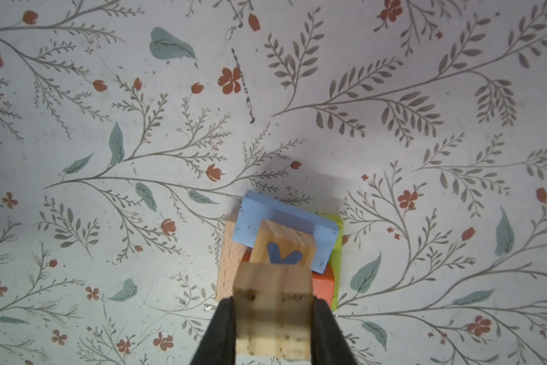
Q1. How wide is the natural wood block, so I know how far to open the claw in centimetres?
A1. 2.7 centimetres

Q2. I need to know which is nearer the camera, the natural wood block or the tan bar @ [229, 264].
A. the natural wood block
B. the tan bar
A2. A. the natural wood block

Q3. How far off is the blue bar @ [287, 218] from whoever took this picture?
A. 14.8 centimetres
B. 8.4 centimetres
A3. A. 14.8 centimetres

